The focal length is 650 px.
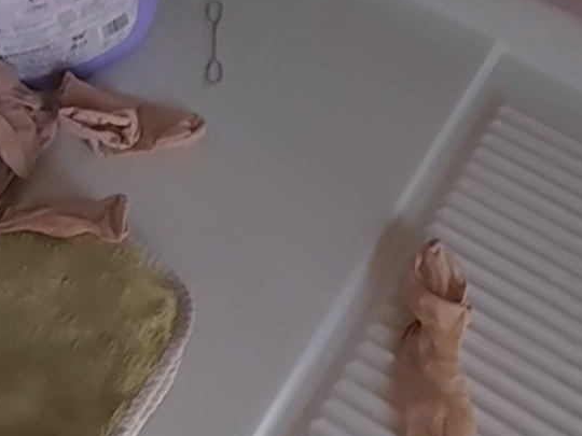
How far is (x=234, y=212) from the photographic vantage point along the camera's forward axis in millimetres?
531

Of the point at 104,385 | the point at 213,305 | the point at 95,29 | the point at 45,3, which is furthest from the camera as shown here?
the point at 213,305

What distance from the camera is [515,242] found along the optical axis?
541mm

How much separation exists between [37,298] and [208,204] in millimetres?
170

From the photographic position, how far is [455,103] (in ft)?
1.761

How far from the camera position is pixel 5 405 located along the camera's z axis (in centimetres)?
37.9

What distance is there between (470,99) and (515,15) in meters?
0.098

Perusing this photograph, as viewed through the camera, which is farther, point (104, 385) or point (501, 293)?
point (501, 293)

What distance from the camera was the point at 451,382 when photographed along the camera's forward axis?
41.7 cm

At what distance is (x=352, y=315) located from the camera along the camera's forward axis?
1.487 feet

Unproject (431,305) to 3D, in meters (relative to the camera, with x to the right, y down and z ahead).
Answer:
(0.091, 0.057, 0.435)

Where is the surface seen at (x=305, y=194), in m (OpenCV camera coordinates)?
(0.011, -0.019, 0.536)

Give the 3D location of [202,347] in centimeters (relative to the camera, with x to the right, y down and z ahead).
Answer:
(-7.1, 10.4, 51.6)

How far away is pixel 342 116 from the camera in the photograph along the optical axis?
1.783 ft

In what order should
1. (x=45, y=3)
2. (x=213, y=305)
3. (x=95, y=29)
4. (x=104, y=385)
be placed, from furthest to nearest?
(x=213, y=305)
(x=95, y=29)
(x=45, y=3)
(x=104, y=385)

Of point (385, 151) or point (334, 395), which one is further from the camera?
point (385, 151)

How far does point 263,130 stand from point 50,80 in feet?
0.558

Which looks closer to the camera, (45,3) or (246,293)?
(45,3)

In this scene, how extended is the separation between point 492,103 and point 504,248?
114 millimetres

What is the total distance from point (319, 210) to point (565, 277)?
0.195 m

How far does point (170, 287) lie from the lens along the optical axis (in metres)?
0.414

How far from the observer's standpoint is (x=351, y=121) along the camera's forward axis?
0.543 metres

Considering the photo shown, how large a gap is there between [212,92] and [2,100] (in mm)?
159
